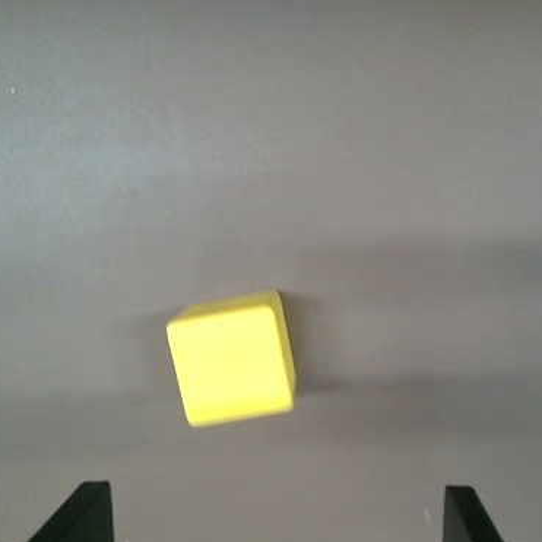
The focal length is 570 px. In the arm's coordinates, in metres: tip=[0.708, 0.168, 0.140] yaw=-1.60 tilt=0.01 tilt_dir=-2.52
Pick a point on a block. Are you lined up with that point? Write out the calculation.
Block: pixel (231, 360)
Going straight down, the gripper lands at: (294, 399)
Gap right in the image ≈ -0.028 m
Gap up in the image ≈ 0.019 m
Image right, in the arm's axes = (cos(yaw), sin(yaw)) = (cos(-1.60), sin(-1.60)) = (-0.029, -1.000)
Image up, in the arm's axes = (-sin(yaw), cos(yaw)) = (1.000, -0.029)
Move = gap right · image right + gap up · image up = -0.028 · (-0.029, -1.000) + 0.019 · (1.000, -0.029) = (0.020, 0.027) m
New position = tip + move = (0.708, 0.168) + (0.020, 0.027) = (0.728, 0.195) m
Distance to move = √(0.020² + 0.027²) = 0.034 m
Lined up (within 0.02 m)? 0.034 ≥ 0.02, so no
